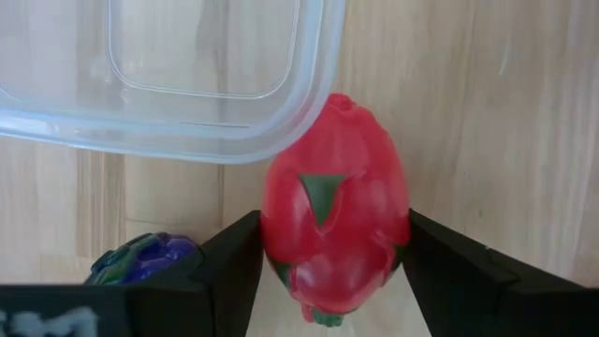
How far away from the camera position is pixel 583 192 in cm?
11.2

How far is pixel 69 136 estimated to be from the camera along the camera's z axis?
139mm

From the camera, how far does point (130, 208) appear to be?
13.9 cm

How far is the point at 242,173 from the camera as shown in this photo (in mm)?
129

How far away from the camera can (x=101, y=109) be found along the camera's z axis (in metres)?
0.14

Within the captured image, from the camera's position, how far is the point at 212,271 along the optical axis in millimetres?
62

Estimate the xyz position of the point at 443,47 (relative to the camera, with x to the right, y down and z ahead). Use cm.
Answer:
(5.3, -4.6, 11.3)

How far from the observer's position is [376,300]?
0.13m

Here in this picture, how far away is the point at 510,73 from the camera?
0.11 metres

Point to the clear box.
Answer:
[178, 80]

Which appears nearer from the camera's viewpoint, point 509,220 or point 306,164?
point 306,164

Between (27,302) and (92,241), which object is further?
(92,241)

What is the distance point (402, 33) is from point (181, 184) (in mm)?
111

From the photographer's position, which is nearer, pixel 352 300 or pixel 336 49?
pixel 352 300

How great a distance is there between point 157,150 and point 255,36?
2.56 inches

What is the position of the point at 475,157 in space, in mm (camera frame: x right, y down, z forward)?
(67, -4, 115)

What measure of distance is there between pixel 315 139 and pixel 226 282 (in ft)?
0.15

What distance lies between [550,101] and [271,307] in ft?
0.45
